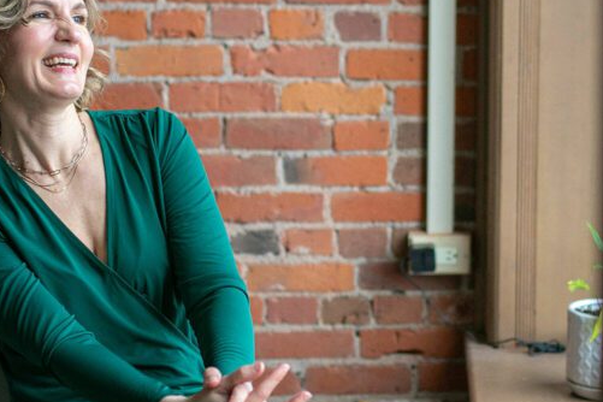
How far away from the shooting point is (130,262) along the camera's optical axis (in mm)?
1892

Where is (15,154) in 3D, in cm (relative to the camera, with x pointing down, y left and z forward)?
(-8, 47, 199)

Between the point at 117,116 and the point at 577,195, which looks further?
the point at 577,195

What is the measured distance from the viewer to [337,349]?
289 cm

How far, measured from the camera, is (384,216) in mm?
2852

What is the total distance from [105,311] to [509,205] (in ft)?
3.70

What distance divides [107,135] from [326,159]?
0.90m

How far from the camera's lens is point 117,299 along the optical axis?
1.87m

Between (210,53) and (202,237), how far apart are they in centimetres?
99

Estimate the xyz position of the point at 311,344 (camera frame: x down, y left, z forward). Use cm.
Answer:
(34, -2, 288)

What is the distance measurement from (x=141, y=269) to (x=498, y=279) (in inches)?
41.8

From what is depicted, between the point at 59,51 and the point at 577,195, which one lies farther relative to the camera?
the point at 577,195

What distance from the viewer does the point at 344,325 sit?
2.88 meters

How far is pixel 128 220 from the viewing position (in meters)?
1.92

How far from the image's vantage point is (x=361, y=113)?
9.27ft

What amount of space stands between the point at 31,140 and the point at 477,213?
1.23 meters

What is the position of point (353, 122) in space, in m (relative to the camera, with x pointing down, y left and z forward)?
(-0.18, -0.12, 2.83)

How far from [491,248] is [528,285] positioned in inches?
4.8

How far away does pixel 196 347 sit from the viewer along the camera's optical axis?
196 centimetres

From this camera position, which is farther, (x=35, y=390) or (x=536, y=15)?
(x=536, y=15)

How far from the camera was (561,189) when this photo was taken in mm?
2663
